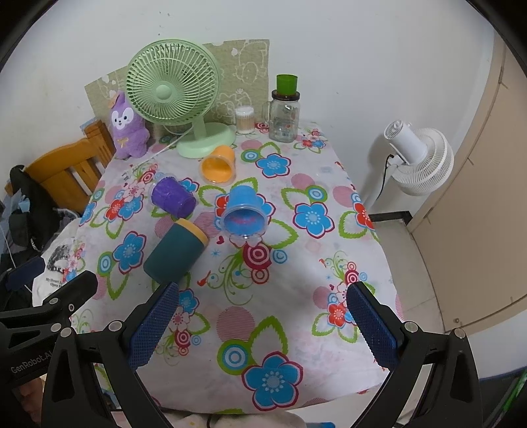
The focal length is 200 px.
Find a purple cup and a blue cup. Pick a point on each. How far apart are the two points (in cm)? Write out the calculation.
Purple cup: pixel (171, 197), depth ≈ 35.2 cm
Blue cup: pixel (244, 217), depth ≈ 38.4 cm
Offset across the image ≈ 14.3 cm
Depth offset = 38.4 − 35.2 = 3.2 cm
Straight-line distance = √(offset across the image² + depth offset²) = √(14.3² + 3.2²) = 14.7 cm
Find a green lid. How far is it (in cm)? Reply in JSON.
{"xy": [286, 82], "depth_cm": 39.9}
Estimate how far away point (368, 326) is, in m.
0.079
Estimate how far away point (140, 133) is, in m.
0.484
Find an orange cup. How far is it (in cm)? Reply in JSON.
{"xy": [216, 167], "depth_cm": 45.4}
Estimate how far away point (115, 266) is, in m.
0.328
